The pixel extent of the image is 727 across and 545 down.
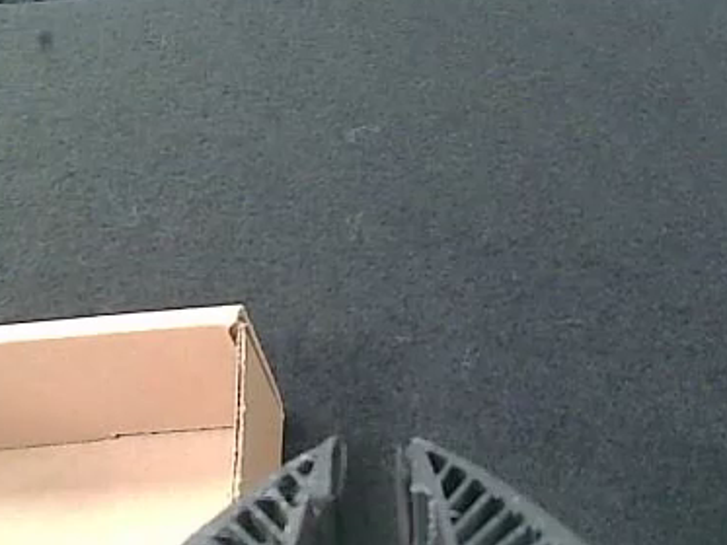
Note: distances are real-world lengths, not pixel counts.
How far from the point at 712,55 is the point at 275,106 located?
16.9 centimetres

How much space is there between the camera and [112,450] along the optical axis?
26.1 centimetres

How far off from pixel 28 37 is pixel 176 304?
177 millimetres

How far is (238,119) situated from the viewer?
1.160 feet

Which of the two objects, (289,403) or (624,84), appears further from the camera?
(624,84)

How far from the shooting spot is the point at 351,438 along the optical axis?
0.257 metres

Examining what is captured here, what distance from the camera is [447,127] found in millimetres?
334

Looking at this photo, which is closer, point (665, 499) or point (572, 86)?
point (665, 499)

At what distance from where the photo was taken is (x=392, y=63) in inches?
14.24

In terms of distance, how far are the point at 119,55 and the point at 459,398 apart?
22.4 centimetres

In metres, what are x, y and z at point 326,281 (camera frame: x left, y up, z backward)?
(0.012, -0.003, -0.296)

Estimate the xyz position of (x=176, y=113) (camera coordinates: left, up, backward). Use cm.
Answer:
(7.3, 6.2, -36.1)

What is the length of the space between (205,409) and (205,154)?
0.408 ft

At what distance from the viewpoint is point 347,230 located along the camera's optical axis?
1.014 feet

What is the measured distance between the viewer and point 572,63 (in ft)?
1.135

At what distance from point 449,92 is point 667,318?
0.130 m

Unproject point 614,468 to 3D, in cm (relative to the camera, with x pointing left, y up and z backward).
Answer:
(-7.0, -5.4, -23.8)

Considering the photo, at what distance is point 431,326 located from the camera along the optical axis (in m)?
0.278

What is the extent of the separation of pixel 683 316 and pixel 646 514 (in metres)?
0.068

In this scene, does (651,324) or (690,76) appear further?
(690,76)

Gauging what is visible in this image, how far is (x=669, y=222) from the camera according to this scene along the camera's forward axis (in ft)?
0.951
